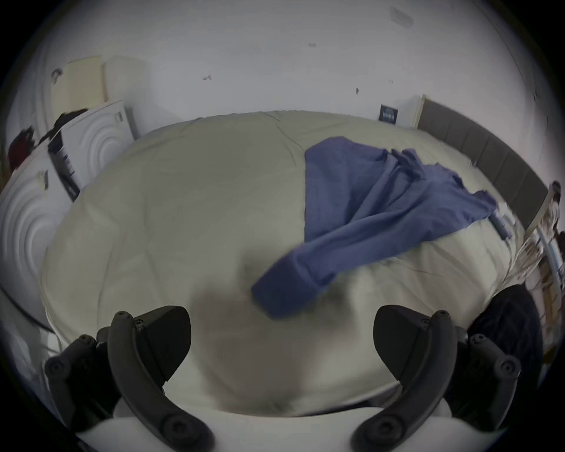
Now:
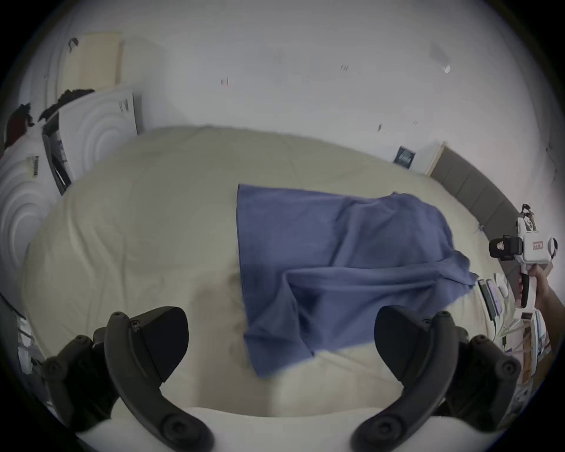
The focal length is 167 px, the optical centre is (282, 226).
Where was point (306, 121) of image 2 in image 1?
[290, 93]
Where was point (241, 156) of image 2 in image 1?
[236, 130]
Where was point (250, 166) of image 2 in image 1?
[246, 134]
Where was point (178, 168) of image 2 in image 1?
[180, 149]
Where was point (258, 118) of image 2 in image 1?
[244, 100]
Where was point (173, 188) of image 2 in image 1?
[178, 161]
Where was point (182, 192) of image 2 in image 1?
[188, 161]
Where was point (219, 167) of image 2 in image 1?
[217, 140]
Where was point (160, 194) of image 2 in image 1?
[166, 168]
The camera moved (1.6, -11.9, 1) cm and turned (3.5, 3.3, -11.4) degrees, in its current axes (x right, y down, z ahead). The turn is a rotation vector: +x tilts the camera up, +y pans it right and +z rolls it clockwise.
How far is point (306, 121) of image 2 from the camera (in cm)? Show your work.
Match in image 1: (290, 93)
Lens distortion: too large to triangulate
Estimated depth: about 86.9 cm
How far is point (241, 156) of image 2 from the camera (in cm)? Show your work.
Match in image 1: (236, 130)
Lens distortion: too large to triangulate
Estimated depth: about 61.3 cm
